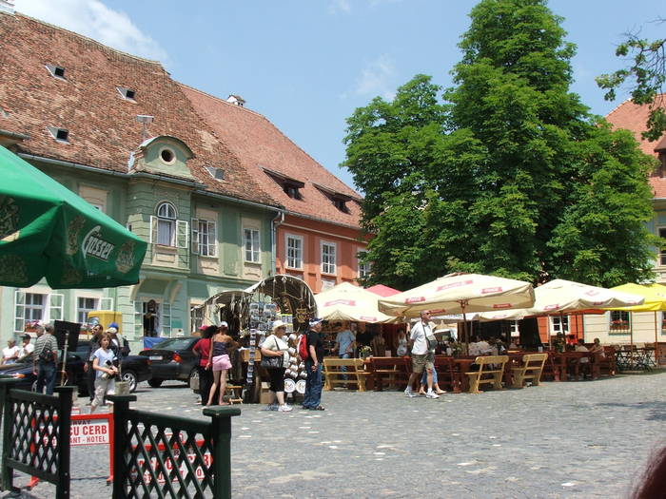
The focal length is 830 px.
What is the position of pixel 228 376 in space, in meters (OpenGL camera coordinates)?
(-2.25, -2.75, -17.92)

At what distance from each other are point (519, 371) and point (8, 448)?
1450 centimetres

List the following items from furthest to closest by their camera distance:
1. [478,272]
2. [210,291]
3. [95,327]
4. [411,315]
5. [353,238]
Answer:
[353,238] > [210,291] > [478,272] > [411,315] > [95,327]

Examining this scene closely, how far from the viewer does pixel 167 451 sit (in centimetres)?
473

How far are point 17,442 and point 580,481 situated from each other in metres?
4.88

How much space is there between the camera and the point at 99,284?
6.28 m

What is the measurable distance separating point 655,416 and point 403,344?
12444mm

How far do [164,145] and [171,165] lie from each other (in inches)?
33.0

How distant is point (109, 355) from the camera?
15586 millimetres

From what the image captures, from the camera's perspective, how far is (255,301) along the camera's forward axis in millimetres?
22938

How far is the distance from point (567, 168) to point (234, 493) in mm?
24319

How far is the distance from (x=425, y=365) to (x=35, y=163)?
16.7 meters

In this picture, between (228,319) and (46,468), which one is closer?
(46,468)

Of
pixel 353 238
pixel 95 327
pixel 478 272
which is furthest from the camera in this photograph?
pixel 353 238

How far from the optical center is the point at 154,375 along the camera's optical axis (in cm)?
2338

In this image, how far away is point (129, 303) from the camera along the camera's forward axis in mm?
30844

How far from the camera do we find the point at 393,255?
103 ft

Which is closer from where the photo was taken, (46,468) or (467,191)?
(46,468)

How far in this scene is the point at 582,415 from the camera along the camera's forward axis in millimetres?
12969

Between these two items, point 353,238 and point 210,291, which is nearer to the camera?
point 210,291

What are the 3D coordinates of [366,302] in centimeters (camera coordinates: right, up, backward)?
(93, -146, -2278)

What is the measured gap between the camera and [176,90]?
39000 mm

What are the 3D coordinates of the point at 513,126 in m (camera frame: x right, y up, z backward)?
(6.11, 4.16, -28.12)
